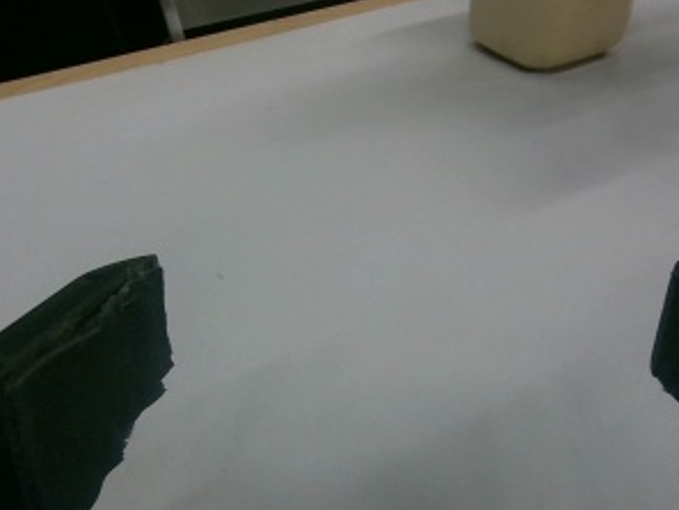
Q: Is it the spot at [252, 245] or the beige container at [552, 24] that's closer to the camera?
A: The spot at [252, 245]
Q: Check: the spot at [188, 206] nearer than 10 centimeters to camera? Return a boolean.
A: False
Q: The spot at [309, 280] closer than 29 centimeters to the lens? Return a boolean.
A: True
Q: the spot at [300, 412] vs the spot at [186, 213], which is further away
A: The spot at [186, 213]
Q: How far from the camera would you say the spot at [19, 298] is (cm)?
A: About 20.3 centimeters
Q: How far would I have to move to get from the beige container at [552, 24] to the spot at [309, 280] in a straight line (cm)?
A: About 21.9 centimeters
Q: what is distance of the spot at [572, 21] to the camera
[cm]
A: About 28.6 centimeters
